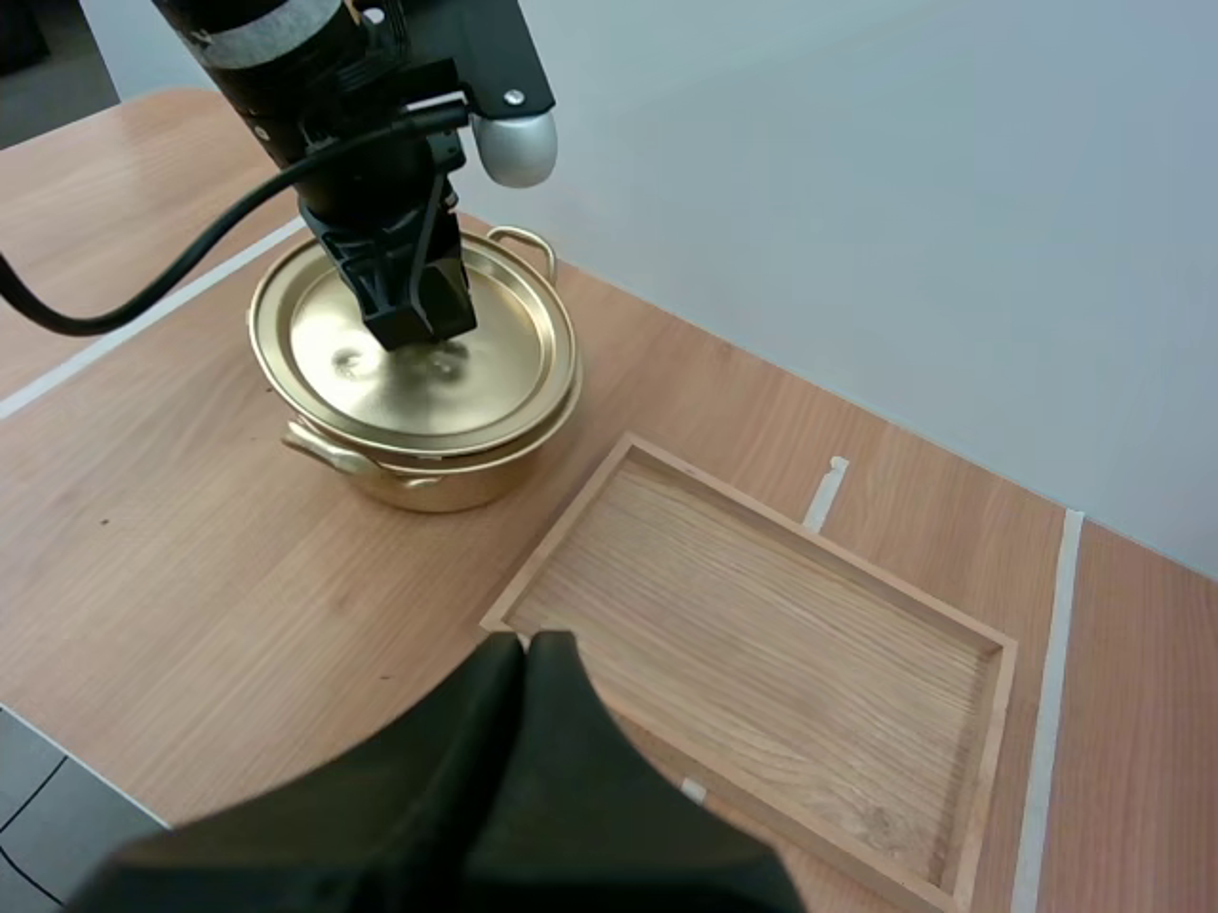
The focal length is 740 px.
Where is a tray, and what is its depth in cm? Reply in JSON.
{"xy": [594, 543], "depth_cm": 43.1}
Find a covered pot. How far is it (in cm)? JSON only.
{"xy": [423, 466], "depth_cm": 36.8}
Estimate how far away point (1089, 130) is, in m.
0.37
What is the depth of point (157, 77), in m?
0.67
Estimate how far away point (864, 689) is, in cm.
40.3
